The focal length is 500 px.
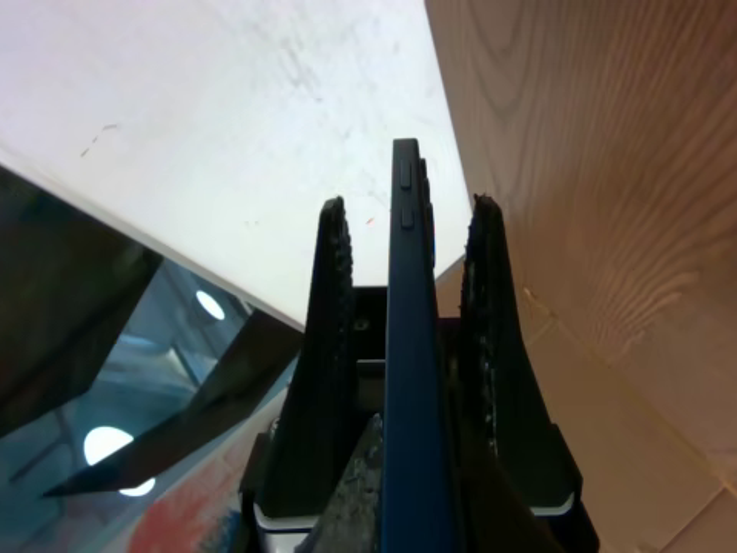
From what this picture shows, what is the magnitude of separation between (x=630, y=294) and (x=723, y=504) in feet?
1.632

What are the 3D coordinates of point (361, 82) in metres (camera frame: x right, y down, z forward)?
(-0.006, -0.197, 0.506)

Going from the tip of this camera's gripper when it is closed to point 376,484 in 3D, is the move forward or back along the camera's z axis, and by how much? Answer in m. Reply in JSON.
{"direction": "back", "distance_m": 0.025}

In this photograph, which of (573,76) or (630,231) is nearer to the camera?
(573,76)

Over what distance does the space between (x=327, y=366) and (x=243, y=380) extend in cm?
90.6

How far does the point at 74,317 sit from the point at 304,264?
2.298 feet

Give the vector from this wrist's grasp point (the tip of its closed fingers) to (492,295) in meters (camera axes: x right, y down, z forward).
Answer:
(0.023, -0.030, 0.023)

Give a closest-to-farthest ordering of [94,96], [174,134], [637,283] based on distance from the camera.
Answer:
1. [94,96]
2. [174,134]
3. [637,283]

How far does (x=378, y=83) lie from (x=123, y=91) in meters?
0.249

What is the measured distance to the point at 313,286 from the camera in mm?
118

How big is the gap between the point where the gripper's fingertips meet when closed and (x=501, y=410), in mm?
33

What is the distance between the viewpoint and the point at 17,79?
33.4 cm

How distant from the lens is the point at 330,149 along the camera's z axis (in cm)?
55.3

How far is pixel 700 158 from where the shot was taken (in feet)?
1.032

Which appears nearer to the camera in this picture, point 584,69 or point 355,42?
point 584,69

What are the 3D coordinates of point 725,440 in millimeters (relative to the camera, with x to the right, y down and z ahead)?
(489, 224, 641)

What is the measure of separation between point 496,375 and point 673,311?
0.485 metres

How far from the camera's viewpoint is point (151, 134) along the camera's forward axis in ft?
1.358

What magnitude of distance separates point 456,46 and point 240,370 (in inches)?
28.01

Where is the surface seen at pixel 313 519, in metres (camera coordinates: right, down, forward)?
(-0.013, 0.058, 0.119)

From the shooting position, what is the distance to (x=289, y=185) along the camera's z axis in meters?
0.554

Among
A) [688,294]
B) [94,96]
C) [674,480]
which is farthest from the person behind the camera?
[674,480]

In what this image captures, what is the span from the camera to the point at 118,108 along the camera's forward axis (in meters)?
0.385

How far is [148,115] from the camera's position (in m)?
0.401

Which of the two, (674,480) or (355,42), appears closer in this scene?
(355,42)

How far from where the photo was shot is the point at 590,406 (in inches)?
34.89

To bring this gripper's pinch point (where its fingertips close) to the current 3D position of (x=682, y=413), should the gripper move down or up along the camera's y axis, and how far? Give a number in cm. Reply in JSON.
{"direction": "down", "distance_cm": 17.4}
